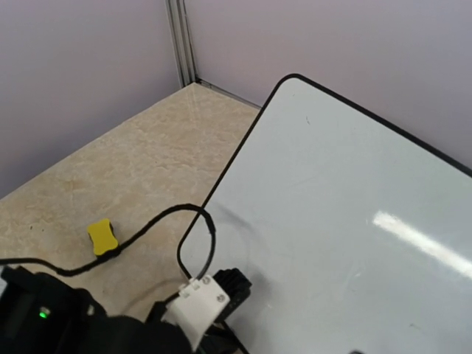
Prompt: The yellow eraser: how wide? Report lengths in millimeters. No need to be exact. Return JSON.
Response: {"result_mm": 35}

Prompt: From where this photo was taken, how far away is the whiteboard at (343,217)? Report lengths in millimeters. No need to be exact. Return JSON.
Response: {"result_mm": 373}

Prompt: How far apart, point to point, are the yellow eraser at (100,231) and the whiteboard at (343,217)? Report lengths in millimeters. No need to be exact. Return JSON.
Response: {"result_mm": 376}

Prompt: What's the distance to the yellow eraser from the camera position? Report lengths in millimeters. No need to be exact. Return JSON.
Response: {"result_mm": 567}

